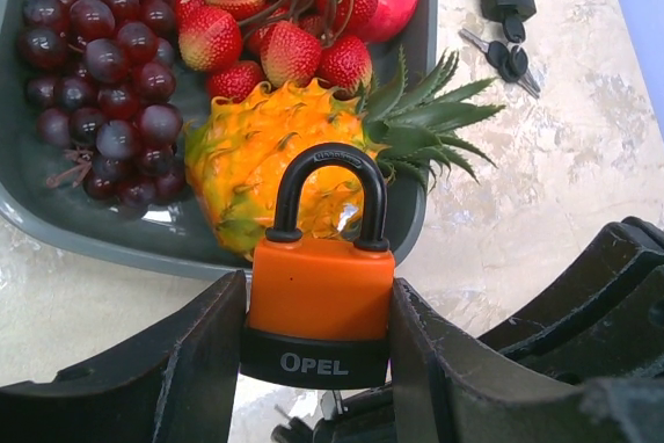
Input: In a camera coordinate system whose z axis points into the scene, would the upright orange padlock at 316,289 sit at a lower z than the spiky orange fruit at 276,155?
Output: yes
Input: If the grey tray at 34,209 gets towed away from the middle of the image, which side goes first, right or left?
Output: left
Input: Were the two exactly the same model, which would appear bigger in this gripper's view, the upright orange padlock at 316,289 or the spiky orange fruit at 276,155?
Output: the upright orange padlock
